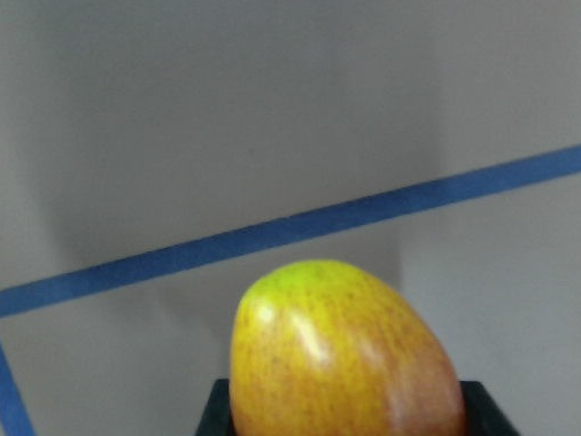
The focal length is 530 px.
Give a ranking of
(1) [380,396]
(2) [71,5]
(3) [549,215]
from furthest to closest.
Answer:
(3) [549,215]
(2) [71,5]
(1) [380,396]

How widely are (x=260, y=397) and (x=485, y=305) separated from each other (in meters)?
0.105

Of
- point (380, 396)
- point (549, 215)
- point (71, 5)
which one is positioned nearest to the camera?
point (380, 396)

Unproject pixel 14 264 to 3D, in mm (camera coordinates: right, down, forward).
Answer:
(-94, 16, 182)

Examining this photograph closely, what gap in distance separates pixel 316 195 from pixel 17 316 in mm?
112

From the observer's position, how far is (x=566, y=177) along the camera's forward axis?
19.2 cm

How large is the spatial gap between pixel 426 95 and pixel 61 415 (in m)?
0.172

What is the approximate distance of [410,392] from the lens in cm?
12.4

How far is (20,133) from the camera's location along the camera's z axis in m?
0.177

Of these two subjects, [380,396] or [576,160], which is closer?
[380,396]

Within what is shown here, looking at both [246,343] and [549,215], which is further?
[549,215]

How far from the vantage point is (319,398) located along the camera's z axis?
0.122m

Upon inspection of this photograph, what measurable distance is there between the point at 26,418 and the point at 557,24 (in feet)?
0.761

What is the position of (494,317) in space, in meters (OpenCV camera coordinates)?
(0.076, 0.037, 0.197)

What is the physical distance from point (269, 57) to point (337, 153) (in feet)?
0.128

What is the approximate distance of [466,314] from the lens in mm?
196

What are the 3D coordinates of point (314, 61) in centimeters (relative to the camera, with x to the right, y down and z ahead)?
(0.8, -5.2, 18.0)

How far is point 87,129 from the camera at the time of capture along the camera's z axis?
0.178 m

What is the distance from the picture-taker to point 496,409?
13.3 cm

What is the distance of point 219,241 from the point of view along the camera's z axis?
0.612 ft

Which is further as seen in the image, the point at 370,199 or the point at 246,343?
the point at 370,199

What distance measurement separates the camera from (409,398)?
0.124 meters
